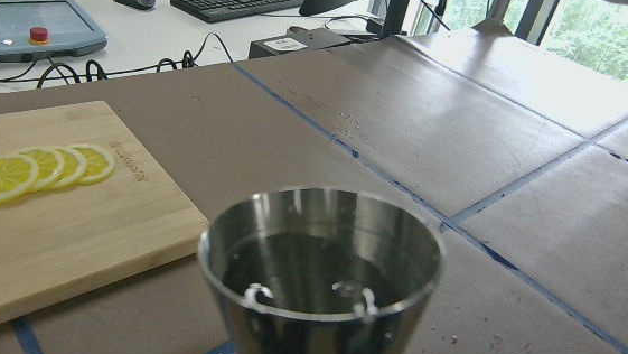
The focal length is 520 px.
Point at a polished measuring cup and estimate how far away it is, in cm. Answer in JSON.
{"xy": [320, 281], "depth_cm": 16.9}
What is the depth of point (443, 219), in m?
0.544
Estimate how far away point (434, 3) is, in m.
1.325
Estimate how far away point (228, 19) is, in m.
1.262
